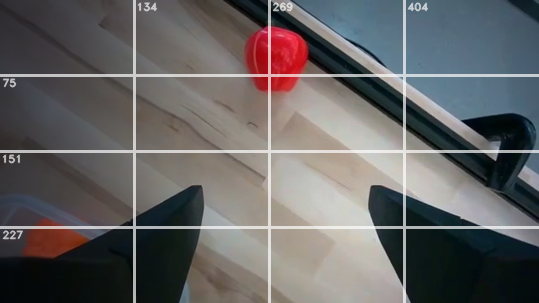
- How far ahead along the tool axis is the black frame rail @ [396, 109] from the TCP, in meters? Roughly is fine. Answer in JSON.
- {"estimate_m": 0.18}
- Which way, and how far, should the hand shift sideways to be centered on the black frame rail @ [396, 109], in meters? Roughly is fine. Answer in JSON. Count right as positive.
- {"right_m": 0.12}
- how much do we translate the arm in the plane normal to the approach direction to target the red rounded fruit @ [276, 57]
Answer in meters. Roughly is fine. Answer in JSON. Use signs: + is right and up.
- {"right_m": 0.00, "up_m": 0.05}
